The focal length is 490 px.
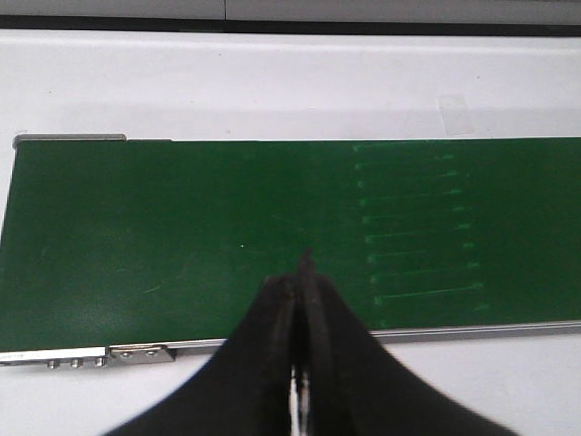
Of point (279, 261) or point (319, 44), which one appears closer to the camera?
point (279, 261)

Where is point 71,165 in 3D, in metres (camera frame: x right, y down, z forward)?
(-0.158, -0.038, 0.359)

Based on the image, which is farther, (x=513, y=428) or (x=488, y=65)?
(x=488, y=65)

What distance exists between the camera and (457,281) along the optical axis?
354 mm

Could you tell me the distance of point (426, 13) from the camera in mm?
504

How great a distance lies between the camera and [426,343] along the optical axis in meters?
0.403

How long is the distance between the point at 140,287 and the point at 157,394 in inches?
3.52

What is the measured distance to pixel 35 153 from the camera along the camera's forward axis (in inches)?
14.13

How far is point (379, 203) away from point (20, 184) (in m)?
0.258

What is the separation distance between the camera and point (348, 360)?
0.072m

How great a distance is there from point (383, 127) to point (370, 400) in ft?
1.430

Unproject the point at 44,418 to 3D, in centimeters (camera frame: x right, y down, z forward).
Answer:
(-17.2, 14.0, 35.6)

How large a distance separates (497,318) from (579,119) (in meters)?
0.276

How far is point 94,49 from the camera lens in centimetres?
47.3

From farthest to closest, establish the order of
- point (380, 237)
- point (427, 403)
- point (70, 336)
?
point (380, 237)
point (70, 336)
point (427, 403)

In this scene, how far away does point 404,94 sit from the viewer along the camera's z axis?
493mm

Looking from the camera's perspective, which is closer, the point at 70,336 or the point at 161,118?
the point at 70,336

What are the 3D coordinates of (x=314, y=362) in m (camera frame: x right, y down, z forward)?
(0.004, 0.023, 0.080)

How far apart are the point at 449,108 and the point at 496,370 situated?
0.248m

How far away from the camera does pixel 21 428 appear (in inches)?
13.86

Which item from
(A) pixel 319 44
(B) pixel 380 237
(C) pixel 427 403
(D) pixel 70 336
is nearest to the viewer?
(C) pixel 427 403

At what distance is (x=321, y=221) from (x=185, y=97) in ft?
0.648

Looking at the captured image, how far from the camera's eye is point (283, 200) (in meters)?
0.365
